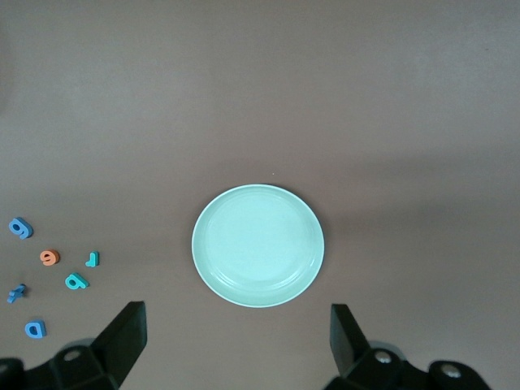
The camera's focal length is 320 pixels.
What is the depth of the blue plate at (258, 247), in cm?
49.3
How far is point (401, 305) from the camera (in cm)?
51.6
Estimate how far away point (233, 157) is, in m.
0.464
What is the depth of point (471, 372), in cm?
9.5
